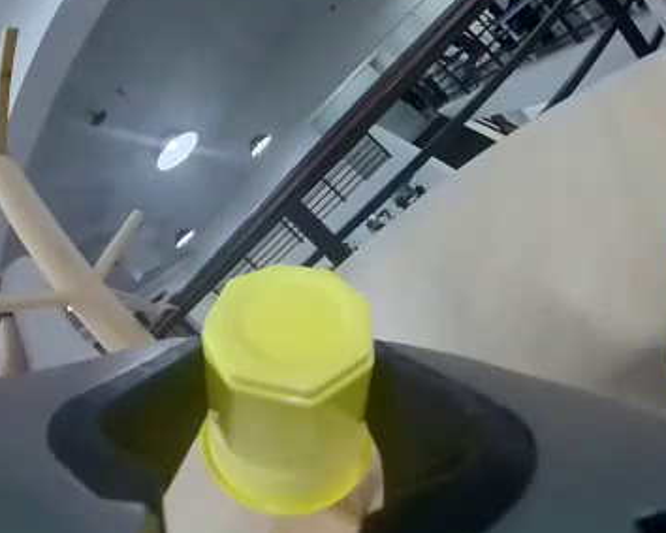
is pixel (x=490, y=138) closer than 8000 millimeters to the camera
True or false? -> true
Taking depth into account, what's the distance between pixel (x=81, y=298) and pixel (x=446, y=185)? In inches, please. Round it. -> 20 inches
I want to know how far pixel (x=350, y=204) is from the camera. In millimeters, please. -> 6554 millimeters
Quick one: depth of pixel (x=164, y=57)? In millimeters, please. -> 2465 millimeters
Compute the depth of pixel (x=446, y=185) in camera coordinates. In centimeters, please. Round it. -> 47 centimeters
